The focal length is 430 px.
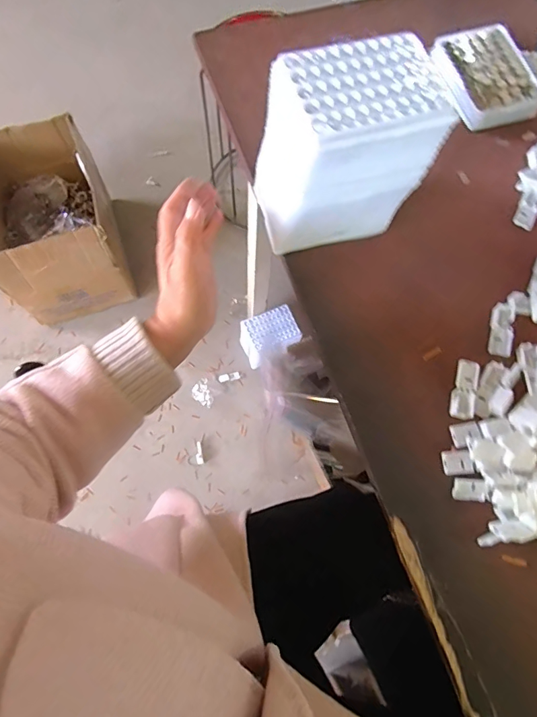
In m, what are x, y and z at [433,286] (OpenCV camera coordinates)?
(0.179, -0.079, 0.466)

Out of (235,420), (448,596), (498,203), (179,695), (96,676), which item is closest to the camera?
(96,676)

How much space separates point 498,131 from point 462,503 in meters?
0.468

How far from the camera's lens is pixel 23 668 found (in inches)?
7.10

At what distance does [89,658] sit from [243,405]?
0.932 metres

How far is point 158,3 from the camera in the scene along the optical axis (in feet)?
5.815

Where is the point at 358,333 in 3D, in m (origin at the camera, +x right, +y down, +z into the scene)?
(0.098, -0.027, 0.468)

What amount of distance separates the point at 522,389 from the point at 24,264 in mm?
993

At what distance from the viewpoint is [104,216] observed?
3.790ft

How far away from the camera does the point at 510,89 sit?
527 mm

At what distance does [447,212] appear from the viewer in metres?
0.494

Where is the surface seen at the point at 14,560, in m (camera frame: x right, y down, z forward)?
(-0.125, 0.099, 0.211)

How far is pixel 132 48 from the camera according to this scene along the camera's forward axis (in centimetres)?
181.5

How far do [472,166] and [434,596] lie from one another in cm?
47.5

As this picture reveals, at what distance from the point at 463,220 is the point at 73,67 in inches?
66.51

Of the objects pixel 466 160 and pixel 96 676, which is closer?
pixel 96 676

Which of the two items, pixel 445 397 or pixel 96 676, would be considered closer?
pixel 96 676

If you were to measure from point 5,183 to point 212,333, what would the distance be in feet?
2.225

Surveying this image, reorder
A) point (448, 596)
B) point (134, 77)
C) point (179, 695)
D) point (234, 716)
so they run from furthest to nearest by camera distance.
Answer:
point (134, 77) > point (448, 596) > point (234, 716) > point (179, 695)

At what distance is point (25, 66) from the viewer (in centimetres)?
151.8

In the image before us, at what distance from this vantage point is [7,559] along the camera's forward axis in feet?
0.685

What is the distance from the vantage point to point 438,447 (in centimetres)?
41.4

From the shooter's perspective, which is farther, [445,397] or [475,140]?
[475,140]
